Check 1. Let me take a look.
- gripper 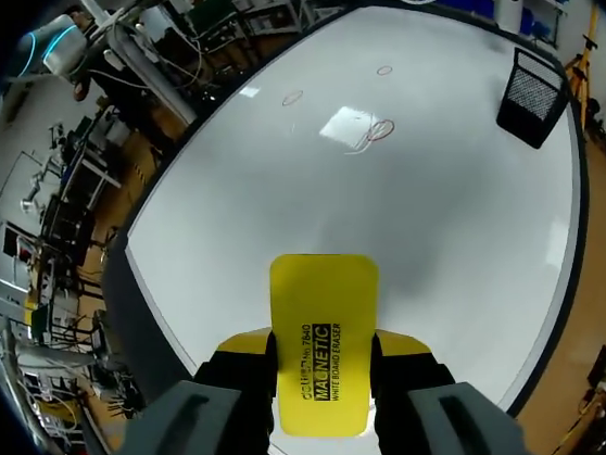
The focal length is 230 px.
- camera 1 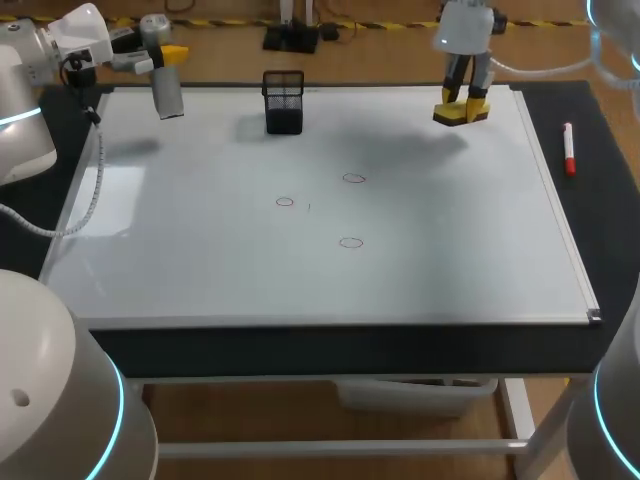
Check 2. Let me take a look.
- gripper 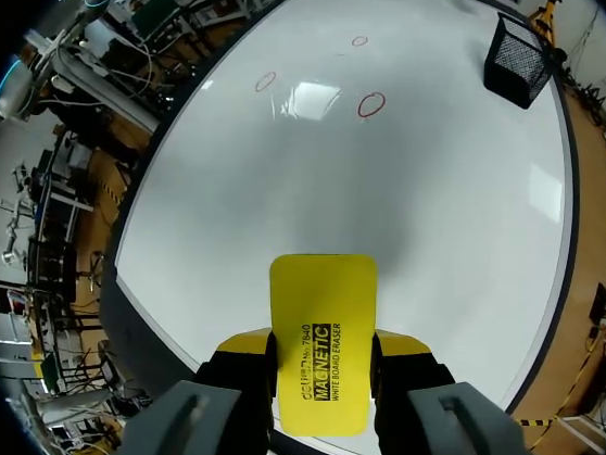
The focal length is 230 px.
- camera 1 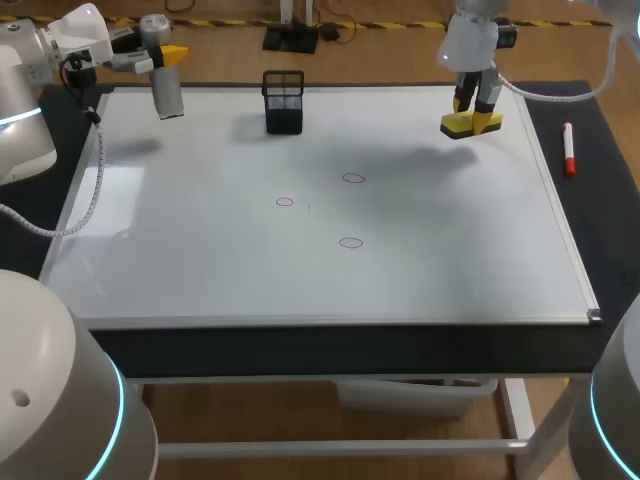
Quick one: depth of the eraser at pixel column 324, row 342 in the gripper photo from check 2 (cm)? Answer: Roughly 9.0 cm
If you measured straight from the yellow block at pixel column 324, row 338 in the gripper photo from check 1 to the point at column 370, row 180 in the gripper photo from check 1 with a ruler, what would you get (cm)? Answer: Roughly 17.2 cm
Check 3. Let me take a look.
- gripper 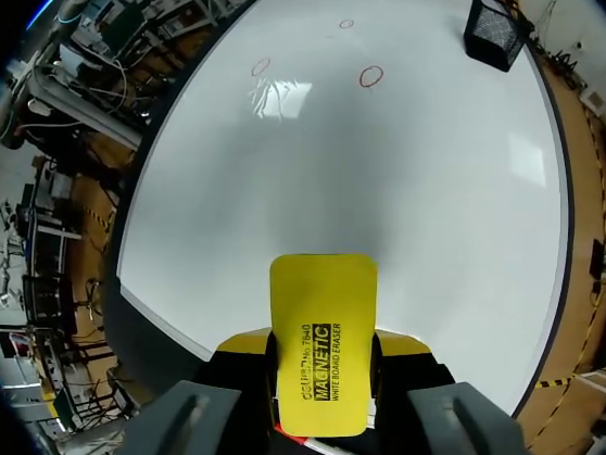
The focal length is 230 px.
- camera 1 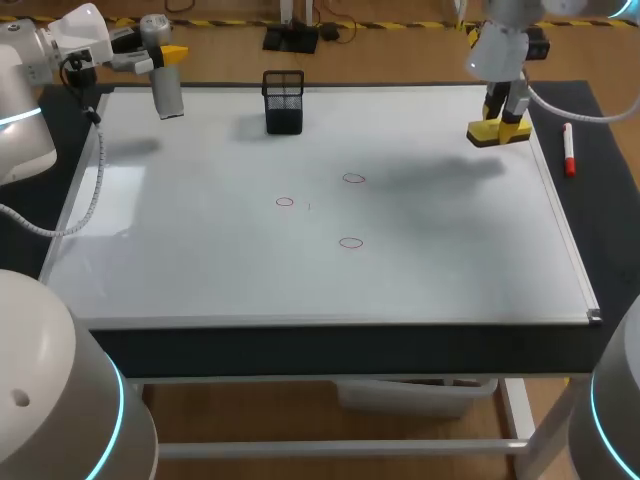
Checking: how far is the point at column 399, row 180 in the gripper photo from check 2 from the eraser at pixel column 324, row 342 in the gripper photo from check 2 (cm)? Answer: Roughly 15.9 cm
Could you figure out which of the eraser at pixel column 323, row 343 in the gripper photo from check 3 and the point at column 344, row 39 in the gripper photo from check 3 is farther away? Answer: The point at column 344, row 39 in the gripper photo from check 3
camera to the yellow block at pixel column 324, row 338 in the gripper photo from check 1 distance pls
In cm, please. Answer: Roughly 9.1 cm
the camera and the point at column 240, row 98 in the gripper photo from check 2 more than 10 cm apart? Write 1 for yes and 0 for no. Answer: 1
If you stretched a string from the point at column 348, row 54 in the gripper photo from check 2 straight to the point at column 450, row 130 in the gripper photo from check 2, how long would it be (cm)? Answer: Roughly 17.6 cm
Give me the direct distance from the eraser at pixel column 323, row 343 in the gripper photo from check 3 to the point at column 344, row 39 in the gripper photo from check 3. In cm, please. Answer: Roughly 35.2 cm
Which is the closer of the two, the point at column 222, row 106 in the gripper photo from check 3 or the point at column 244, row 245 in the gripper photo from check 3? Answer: The point at column 244, row 245 in the gripper photo from check 3
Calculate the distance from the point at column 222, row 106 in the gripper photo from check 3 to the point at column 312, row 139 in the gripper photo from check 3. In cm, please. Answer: Roughly 15.0 cm
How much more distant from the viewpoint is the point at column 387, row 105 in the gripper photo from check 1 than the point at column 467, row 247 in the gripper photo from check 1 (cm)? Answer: Roughly 8.6 cm
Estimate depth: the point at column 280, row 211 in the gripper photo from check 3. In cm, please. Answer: Roughly 21.6 cm
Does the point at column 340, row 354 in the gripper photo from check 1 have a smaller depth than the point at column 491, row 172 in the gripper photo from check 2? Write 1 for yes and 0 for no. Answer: 1
